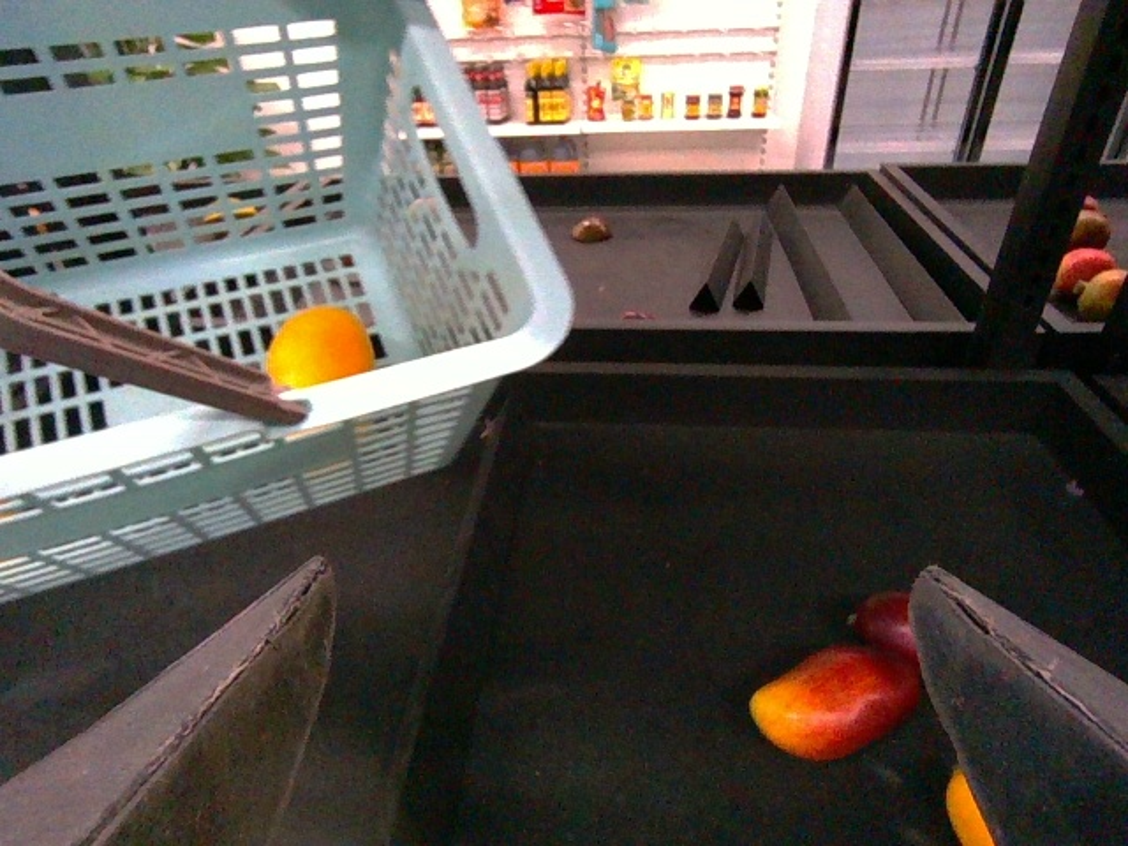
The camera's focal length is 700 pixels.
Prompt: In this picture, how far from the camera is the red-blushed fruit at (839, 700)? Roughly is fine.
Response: The depth is 47 centimetres.

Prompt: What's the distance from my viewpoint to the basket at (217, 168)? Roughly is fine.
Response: Somewhere near 43 centimetres.

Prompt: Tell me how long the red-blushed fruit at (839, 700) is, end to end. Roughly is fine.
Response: It measures roughly 11 centimetres.

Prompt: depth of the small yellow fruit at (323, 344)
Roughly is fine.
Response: The depth is 40 centimetres.

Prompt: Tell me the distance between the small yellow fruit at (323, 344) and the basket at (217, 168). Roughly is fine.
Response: Looks like 14 centimetres.

